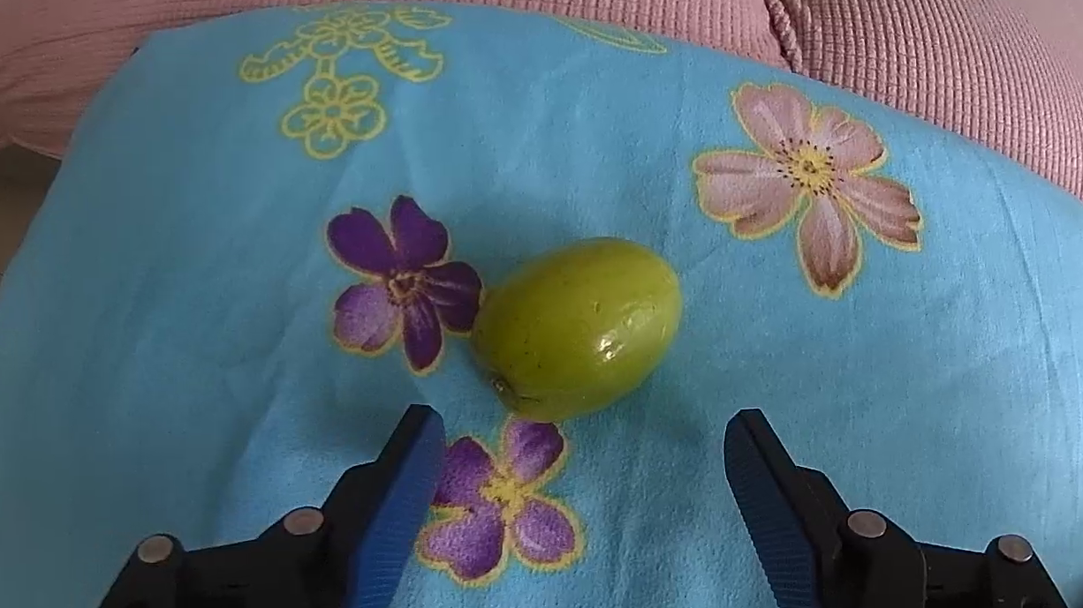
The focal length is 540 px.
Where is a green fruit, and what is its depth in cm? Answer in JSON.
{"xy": [578, 328], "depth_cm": 11.0}
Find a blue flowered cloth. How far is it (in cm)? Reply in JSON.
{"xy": [278, 221], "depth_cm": 13.9}
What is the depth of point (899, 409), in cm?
13.7
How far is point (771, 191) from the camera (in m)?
0.165
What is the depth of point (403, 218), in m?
0.145
